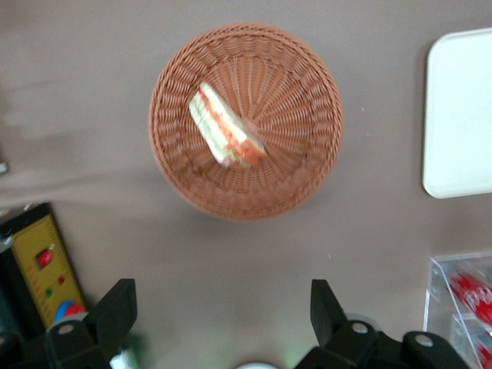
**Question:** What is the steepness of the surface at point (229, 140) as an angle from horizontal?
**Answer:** 7 degrees

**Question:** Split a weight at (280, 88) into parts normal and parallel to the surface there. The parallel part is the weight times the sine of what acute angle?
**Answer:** 3 degrees

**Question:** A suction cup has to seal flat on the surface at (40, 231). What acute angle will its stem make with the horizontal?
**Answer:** 2 degrees

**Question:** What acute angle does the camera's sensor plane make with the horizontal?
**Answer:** 16 degrees

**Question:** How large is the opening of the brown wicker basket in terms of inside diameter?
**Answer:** 27.4 cm

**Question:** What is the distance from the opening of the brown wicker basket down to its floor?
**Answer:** 4.3 cm

